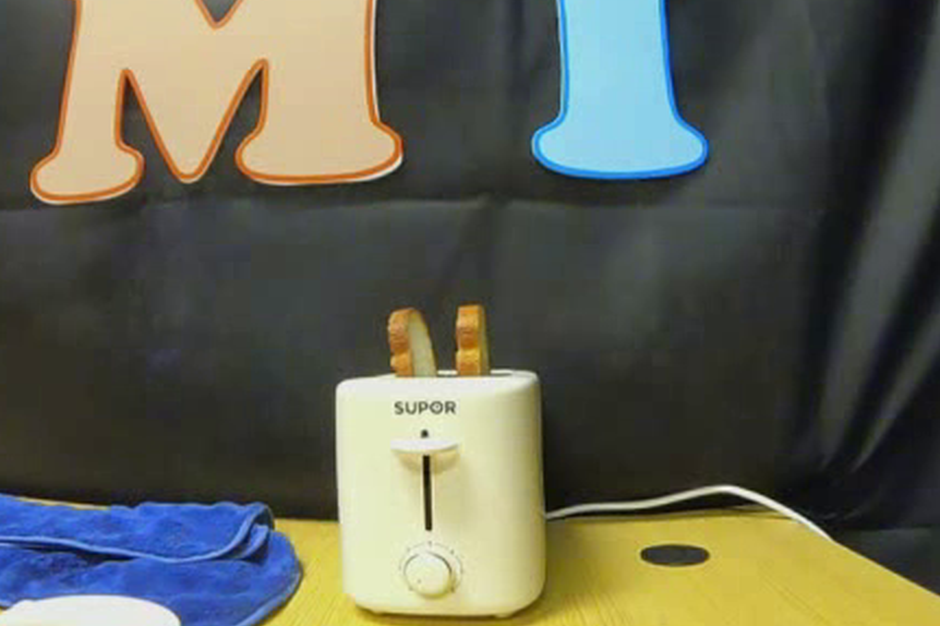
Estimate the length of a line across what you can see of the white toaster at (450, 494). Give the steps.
Actual span ≈ 13.3 cm
Edge pixels: (340, 497), (545, 492)
Span in the image = √((545 − 340)² + (497 − 492)²) = 205 px
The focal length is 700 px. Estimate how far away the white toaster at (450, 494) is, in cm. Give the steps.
Distance from the camera = focal length × actual span / span in the image = 700 × 13.3 / 205 = 45.4 cm
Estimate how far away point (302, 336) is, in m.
0.647
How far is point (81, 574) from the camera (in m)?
0.423
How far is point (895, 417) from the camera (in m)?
0.663
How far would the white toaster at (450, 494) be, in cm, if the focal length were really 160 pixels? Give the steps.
Distance from the camera = focal length × actual span / span in the image = 160 × 13.3 / 205 = 10.4 cm
